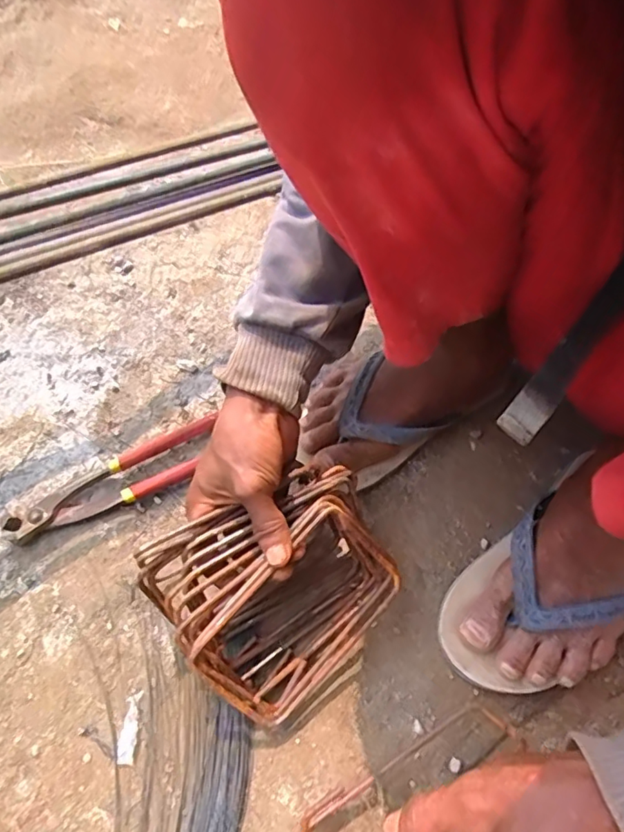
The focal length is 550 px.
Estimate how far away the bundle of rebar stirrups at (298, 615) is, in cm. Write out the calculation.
Opposite edges: (183, 654), (388, 553)
True size ≈ 17.0 cm
Size in the image = √((388 - 183)² + (654 - 553)²) = 229 px
Depth = focal length · true size / size in the image = 550 · 17.0 / 229 = 40.8 cm
